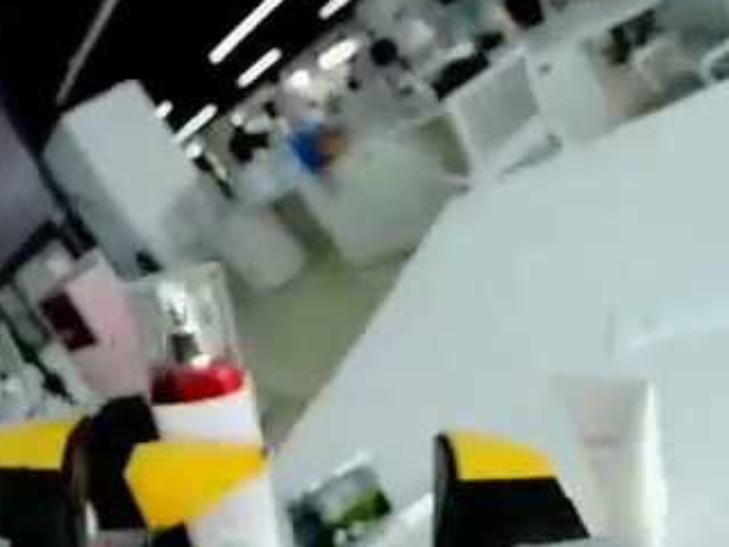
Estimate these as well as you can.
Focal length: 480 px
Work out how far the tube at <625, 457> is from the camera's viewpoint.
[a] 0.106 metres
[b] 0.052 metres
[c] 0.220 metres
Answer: c
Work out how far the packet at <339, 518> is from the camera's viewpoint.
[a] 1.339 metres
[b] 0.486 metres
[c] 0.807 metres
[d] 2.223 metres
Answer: b
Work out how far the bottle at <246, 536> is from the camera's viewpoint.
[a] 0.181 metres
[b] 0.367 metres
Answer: a
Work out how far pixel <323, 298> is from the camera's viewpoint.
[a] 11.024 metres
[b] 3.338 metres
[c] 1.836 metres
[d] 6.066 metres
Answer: b
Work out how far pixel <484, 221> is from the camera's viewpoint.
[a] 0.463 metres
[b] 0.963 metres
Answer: b
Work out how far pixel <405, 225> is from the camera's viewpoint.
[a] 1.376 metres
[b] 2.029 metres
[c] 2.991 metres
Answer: c
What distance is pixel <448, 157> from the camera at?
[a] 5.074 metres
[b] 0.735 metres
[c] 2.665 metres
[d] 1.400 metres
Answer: c
